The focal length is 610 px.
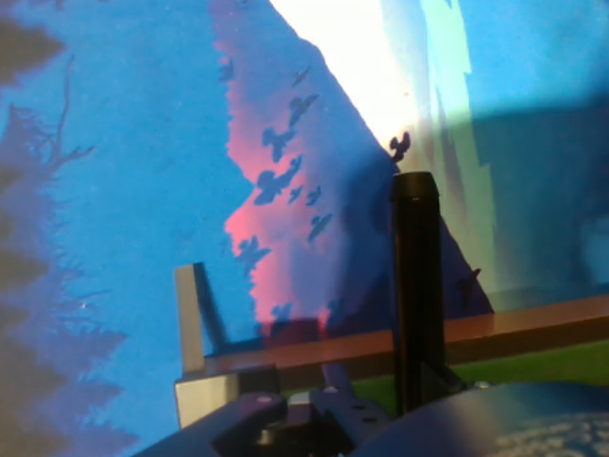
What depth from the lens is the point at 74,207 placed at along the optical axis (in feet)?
0.98

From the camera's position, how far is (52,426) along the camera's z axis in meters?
0.29

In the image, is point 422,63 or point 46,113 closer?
point 46,113

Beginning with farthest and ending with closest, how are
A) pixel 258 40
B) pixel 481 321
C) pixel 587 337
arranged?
pixel 258 40
pixel 481 321
pixel 587 337

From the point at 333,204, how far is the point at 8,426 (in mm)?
190

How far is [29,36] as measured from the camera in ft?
0.99

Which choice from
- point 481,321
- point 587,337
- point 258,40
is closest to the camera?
point 587,337

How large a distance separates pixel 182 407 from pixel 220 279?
0.09 meters

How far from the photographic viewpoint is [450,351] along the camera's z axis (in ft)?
0.80

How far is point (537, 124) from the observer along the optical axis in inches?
13.14

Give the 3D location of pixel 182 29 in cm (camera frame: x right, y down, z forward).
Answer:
(-6.2, -10.1, 31.2)

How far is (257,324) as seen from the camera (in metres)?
0.31

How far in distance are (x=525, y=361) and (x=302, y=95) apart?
0.543 ft

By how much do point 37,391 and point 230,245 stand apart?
115mm

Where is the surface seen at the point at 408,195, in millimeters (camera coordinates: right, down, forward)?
(37, -12, 220)

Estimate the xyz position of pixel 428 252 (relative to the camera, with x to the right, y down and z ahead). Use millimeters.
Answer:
(45, 9, 222)

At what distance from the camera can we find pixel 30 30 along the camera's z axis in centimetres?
30.2

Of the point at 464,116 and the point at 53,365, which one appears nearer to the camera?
the point at 53,365

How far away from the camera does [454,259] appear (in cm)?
32.2

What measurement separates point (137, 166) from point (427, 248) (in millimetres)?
156

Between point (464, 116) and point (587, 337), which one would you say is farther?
point (464, 116)

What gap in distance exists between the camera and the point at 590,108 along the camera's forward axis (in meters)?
0.34

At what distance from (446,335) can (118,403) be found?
0.16 metres
